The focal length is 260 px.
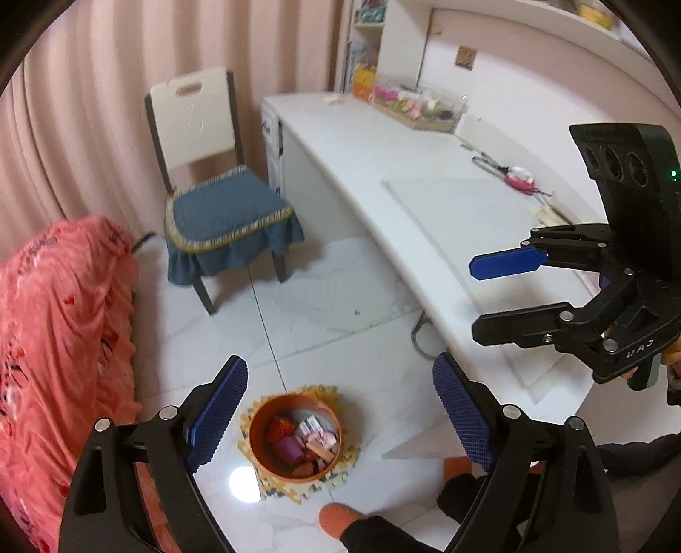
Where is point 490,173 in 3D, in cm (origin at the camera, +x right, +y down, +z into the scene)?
(41.4, -32.4, 57.4)

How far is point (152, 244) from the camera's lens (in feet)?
4.112

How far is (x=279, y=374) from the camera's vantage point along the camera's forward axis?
927mm

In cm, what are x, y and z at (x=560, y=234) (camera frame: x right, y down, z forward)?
(15.9, -4.2, 13.4)

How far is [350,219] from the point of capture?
50.16 inches

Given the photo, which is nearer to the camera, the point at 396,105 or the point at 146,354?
the point at 396,105

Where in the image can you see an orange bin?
(257, 443)

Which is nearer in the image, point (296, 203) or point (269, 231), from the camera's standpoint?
point (269, 231)

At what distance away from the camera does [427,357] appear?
1.016 metres

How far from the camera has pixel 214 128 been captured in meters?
0.811

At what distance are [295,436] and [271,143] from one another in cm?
104.5

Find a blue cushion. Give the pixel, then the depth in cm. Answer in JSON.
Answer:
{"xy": [226, 213], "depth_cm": 81.4}

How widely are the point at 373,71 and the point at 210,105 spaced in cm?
64.5

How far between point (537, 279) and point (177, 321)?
4.077ft

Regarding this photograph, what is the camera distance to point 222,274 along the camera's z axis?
46.19 inches

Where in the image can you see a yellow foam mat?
[298,483]

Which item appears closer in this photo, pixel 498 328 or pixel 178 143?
pixel 498 328

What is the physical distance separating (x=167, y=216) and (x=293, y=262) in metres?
0.637

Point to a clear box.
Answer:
(422, 106)

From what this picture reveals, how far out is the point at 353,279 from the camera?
48.18 inches

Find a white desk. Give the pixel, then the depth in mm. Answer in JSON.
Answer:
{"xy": [355, 159], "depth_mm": 502}

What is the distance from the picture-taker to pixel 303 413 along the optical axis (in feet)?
2.488
